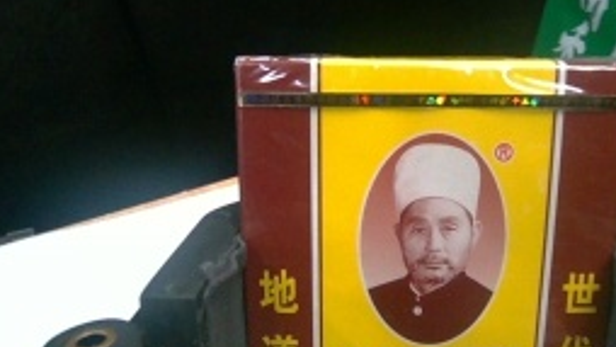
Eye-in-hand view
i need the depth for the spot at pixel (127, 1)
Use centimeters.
Looking through the camera, the spot at pixel (127, 1) is about 108cm away.
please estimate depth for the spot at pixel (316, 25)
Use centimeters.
The spot at pixel (316, 25) is at a depth of 122cm.
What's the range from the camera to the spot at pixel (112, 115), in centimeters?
The distance from the camera to the spot at pixel (112, 115) is 116cm.
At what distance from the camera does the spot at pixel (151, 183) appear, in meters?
In this image, the depth of the spot at pixel (151, 183) is roughly 1.27m.
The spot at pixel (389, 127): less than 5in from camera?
yes
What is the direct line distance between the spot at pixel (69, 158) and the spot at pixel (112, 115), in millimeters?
Taking depth into account, the spot at pixel (69, 158) and the spot at pixel (112, 115) are 128mm apart.
